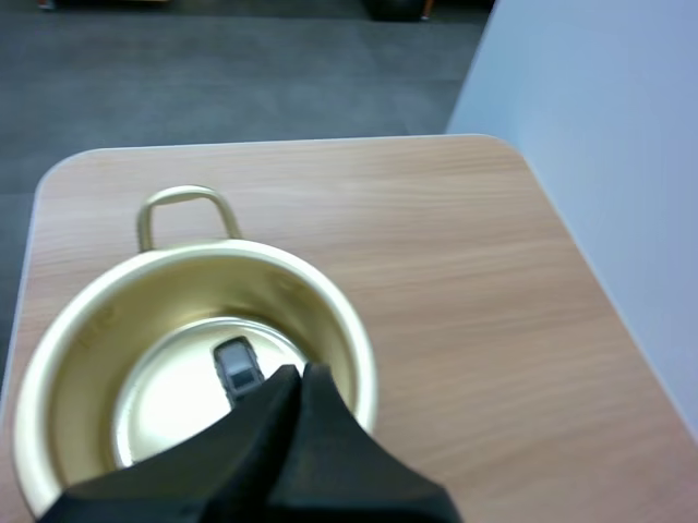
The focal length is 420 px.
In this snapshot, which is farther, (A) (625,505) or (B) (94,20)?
(B) (94,20)

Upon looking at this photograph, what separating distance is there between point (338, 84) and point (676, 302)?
144.4 cm

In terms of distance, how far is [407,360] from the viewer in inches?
11.63

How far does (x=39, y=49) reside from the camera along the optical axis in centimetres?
138.7

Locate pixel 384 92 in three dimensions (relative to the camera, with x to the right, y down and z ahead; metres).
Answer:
(0.121, -0.644, 1.559)

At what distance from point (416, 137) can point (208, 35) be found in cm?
150.0

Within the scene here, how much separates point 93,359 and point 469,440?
8.92 inches

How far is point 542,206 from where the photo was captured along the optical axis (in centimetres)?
39.4

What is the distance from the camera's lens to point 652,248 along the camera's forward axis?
0.319 m

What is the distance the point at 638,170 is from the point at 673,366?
5.91 inches

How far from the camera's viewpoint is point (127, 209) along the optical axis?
0.325m

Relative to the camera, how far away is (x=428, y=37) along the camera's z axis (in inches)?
70.85

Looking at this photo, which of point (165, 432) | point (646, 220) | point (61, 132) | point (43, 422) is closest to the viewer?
point (43, 422)

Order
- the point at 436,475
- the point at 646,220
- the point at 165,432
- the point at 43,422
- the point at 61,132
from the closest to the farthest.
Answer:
the point at 43,422
the point at 165,432
the point at 436,475
the point at 646,220
the point at 61,132

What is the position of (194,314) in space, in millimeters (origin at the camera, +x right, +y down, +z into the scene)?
(-97, 30, 259)

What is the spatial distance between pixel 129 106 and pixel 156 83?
0.450ft

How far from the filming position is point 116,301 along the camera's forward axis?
21.3 centimetres

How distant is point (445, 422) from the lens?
277 mm

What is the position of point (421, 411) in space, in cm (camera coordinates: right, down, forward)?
(4.6, 9.6, 27.8)

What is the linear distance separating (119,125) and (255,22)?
2.455 feet

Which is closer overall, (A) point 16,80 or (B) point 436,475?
(B) point 436,475

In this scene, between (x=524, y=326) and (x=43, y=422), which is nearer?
(x=43, y=422)

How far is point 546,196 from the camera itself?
0.401 m
